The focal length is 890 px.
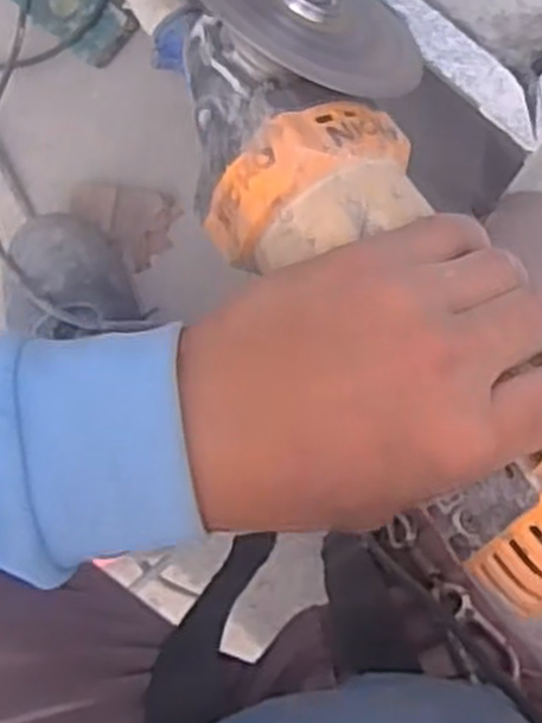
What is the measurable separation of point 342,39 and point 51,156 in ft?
1.89

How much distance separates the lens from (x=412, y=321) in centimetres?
25.3

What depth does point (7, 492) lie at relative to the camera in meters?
0.26

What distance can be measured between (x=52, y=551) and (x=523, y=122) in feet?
0.77

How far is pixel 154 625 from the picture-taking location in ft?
1.66

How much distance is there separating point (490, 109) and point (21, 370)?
0.21m

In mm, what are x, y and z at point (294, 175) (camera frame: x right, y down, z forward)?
(8, -65, 306)

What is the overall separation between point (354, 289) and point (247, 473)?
60mm

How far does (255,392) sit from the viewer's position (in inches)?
10.23

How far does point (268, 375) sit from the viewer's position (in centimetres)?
26.0

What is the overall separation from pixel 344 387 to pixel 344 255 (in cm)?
4.4

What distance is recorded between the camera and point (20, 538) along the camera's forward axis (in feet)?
0.86

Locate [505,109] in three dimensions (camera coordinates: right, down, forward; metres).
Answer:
(0.097, -0.104, 0.351)

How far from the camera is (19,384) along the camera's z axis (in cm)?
27.0

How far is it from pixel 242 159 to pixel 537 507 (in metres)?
0.15

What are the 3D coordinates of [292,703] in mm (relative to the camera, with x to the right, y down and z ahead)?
(12, 146, 433)

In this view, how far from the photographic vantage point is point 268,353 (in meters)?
0.26

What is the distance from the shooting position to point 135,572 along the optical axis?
87.0cm
